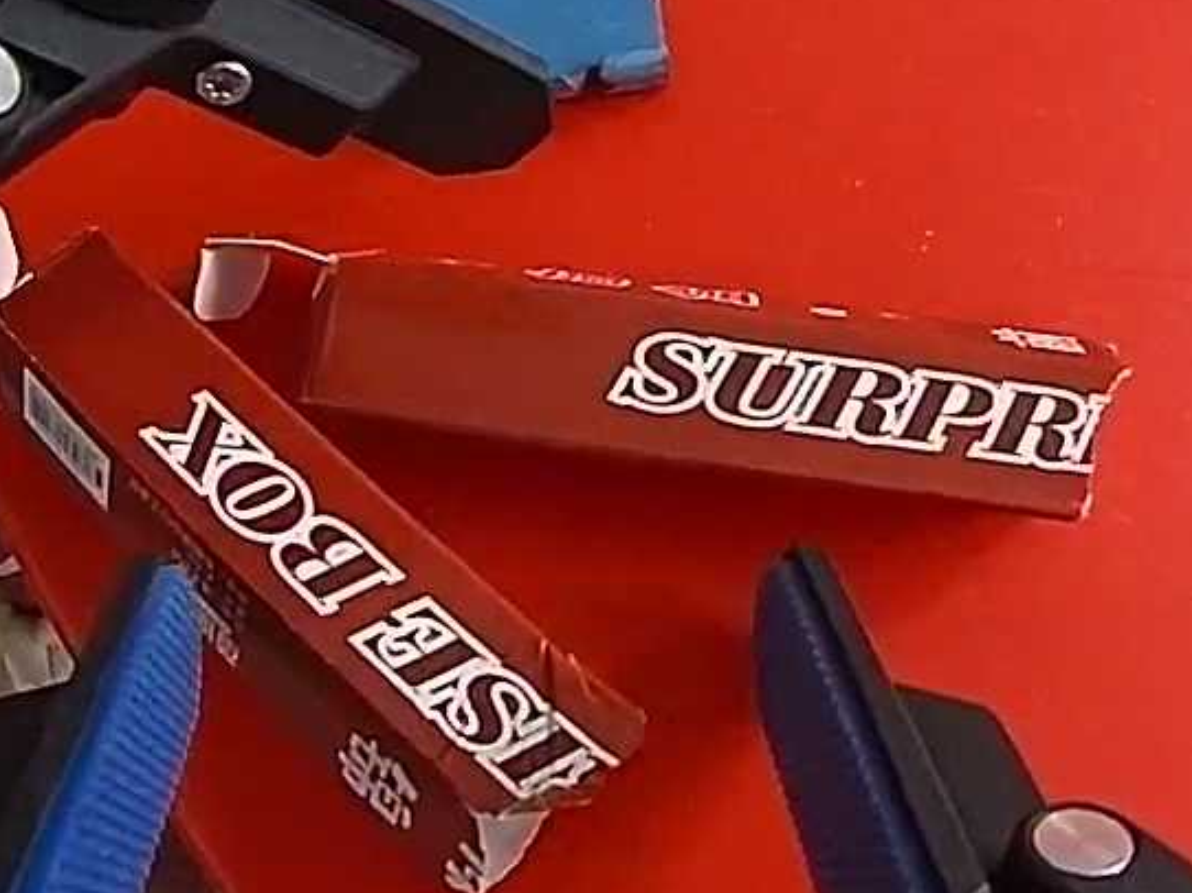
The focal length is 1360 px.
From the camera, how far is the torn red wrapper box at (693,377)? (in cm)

12.7 cm

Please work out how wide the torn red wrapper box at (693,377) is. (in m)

0.017 m

